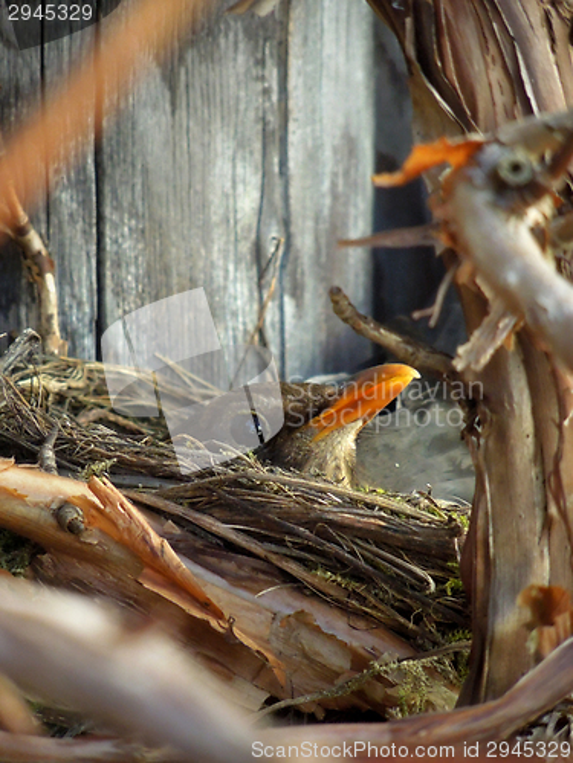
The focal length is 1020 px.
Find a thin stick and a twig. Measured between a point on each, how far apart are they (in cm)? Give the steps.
Thin stick: at (393, 339), depth ~ 31.0 cm
Twig: at (361, 679), depth ~ 34.8 cm
Offset in the image plane ~ 11.5 cm
Depth offset = 34.8 - 31.0 = 3.8 cm
Distance = sqrt(offset in the image plane**2 + depth offset**2) = sqrt(11.5**2 + 3.8**2) = 12.1 cm
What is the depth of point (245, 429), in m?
0.519
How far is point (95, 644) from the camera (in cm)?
22.9
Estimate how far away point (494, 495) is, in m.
0.321
